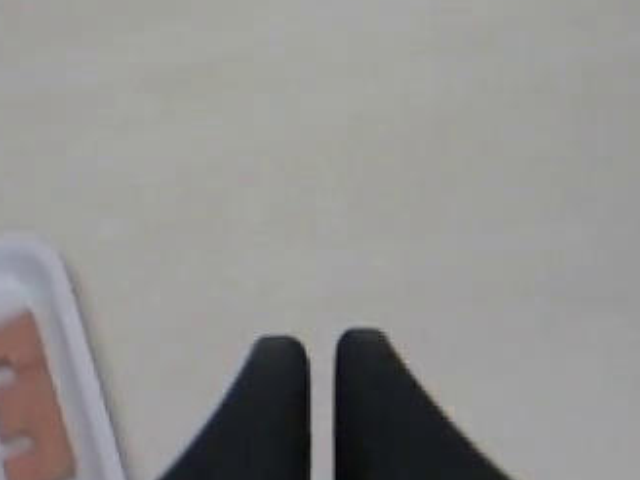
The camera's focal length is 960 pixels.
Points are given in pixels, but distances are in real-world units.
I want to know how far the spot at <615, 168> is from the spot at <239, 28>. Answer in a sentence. The segment joining the spot at <615, 168> and the spot at <239, 28> has a length of 19.9 cm.
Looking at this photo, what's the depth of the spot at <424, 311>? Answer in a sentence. From the look of it, the spot at <424, 311> is 40.3 cm from the camera.
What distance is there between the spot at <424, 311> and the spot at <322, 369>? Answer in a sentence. In the real scene, the spot at <424, 311> and the spot at <322, 369> are separated by 4.9 cm, point to point.
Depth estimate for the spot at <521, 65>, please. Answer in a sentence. The z-distance from the camera to the spot at <521, 65> is 46.0 cm.
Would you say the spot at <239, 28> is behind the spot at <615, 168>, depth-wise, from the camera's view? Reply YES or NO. YES
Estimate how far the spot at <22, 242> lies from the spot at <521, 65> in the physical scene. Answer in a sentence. As the crow flies, the spot at <521, 65> to the spot at <22, 242> is 24.8 cm.
